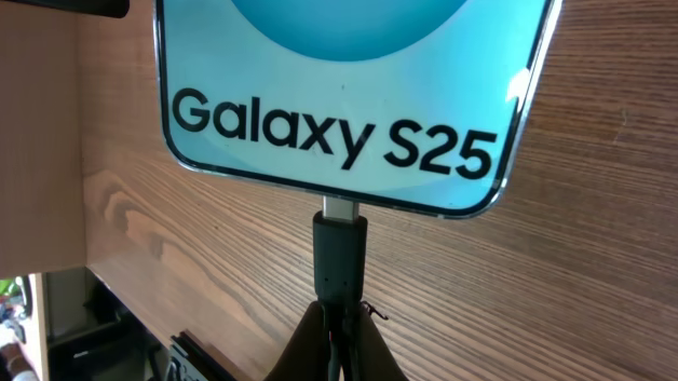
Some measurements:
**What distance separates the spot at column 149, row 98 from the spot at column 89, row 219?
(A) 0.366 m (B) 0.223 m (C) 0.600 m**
A

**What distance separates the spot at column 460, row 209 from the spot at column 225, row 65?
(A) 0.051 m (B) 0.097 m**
A

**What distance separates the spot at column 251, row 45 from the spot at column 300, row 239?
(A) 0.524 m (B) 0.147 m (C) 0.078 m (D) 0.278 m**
D

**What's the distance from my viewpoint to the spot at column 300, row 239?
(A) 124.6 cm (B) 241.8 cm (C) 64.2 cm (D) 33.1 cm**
D

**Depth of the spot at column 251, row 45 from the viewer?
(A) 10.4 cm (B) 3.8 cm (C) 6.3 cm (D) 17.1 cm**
C

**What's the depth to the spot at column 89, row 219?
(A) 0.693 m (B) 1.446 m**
A

